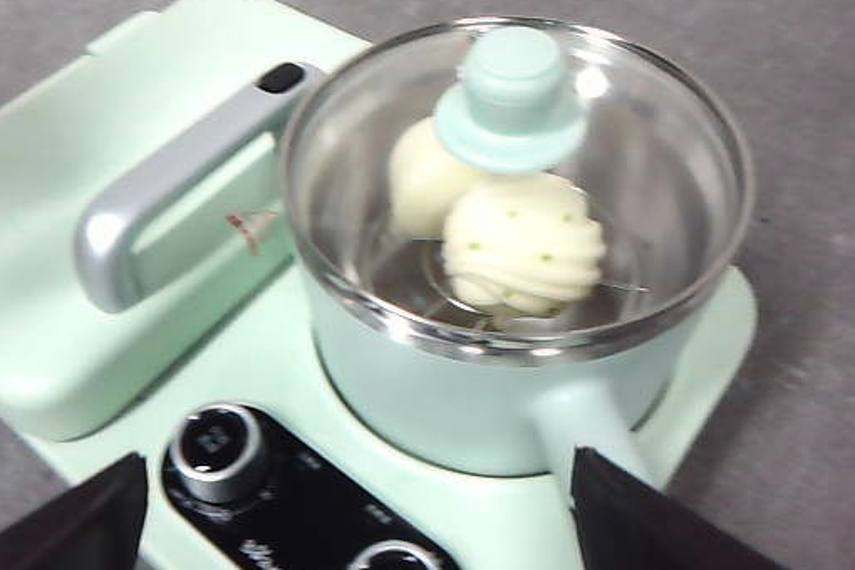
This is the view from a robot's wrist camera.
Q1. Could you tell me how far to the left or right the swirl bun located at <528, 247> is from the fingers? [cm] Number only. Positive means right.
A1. +6

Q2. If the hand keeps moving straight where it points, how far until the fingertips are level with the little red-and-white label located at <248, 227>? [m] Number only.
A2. 0.21

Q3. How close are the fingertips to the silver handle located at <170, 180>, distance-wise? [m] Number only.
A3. 0.20

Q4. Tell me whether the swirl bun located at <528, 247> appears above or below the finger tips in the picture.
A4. Above.

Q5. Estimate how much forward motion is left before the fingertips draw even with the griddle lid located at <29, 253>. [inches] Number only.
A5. 8

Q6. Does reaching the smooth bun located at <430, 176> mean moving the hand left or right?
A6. right

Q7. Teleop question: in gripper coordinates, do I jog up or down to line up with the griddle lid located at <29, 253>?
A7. down

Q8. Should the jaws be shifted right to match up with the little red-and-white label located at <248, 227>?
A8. No.

